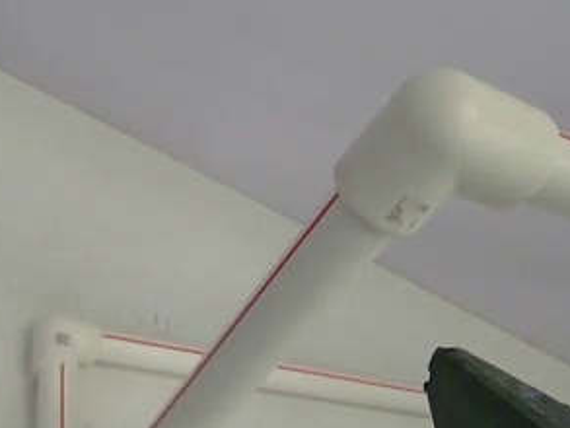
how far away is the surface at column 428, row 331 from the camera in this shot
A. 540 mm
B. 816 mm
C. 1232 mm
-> B.
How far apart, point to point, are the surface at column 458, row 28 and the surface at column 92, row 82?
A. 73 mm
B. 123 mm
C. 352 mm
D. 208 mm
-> C.
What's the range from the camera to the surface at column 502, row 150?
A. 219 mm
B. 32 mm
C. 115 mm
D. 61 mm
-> A.
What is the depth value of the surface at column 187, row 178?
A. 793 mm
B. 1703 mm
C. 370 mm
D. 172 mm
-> A.
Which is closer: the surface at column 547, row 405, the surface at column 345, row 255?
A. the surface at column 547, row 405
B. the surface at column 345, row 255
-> A.
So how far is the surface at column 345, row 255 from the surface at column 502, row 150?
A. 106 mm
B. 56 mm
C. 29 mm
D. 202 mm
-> B.
